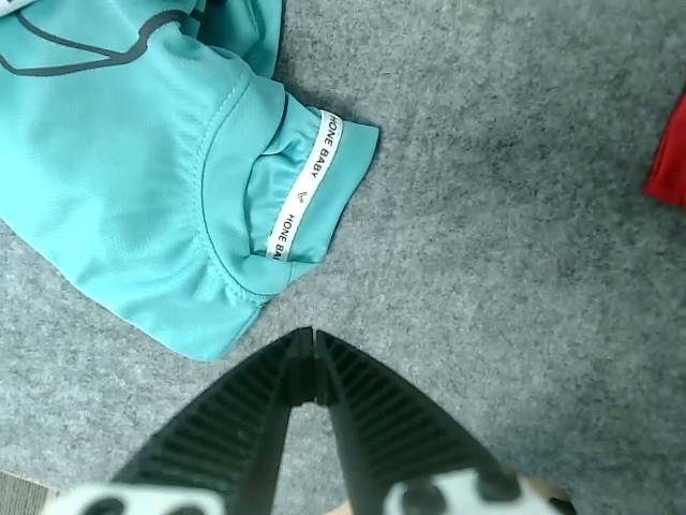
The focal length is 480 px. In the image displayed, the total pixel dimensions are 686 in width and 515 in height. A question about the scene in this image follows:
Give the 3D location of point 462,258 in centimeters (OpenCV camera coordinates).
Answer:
(5.6, 0.0, 22.5)

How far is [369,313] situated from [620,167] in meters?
0.128

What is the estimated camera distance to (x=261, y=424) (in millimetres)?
95

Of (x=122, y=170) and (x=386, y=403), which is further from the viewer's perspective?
(x=122, y=170)

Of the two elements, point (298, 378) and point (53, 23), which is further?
point (53, 23)

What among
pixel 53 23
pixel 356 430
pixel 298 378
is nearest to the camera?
pixel 356 430

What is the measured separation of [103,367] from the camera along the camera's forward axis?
25.3 cm

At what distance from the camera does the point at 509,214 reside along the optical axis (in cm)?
21.9

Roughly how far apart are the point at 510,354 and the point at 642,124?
0.116 m

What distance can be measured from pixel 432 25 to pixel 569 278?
0.128 m

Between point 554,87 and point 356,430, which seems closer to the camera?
point 356,430

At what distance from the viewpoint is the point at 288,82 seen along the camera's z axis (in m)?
0.219

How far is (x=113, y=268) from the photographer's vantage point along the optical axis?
20.6 cm

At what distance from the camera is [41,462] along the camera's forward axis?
10.48 inches

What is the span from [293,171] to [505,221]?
98mm

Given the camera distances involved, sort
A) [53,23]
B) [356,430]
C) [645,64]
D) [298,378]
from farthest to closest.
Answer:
1. [645,64]
2. [53,23]
3. [298,378]
4. [356,430]

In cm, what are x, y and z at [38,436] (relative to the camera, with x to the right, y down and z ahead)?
(-16.5, 9.7, 26.4)

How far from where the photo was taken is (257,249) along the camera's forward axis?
0.218 m

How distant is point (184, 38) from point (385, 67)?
3.38 inches

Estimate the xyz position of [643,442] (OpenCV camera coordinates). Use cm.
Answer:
(14.5, 8.8, 23.2)

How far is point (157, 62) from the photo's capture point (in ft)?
0.588

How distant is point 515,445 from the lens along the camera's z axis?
23.6cm

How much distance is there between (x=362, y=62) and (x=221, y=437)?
175 millimetres
